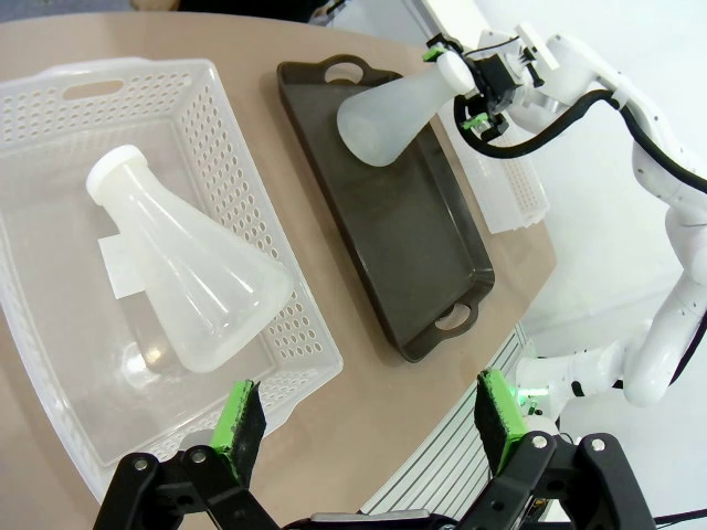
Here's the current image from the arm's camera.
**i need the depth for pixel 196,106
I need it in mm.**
I'd say 318 mm.

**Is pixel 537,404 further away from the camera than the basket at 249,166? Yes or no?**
yes

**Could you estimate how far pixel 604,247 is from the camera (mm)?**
Close to 1538 mm.

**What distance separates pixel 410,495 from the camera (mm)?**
It's 628 mm away.

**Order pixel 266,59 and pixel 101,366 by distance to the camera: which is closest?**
Looks like pixel 101,366.

